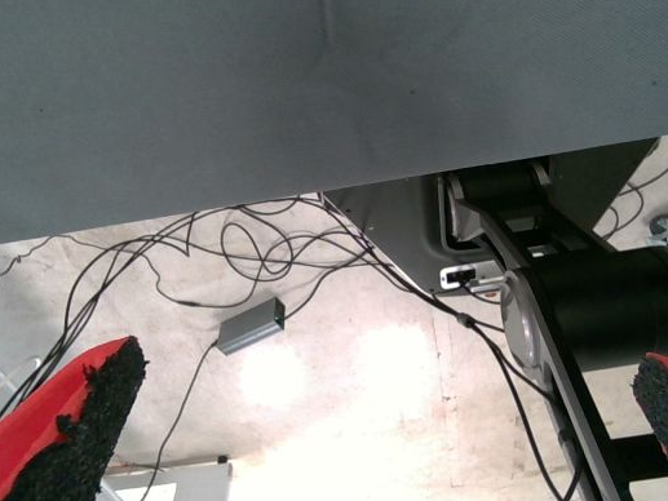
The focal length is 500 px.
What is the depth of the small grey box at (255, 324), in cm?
134.9
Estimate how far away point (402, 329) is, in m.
1.369
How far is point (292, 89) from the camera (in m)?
0.206
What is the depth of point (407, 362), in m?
1.446
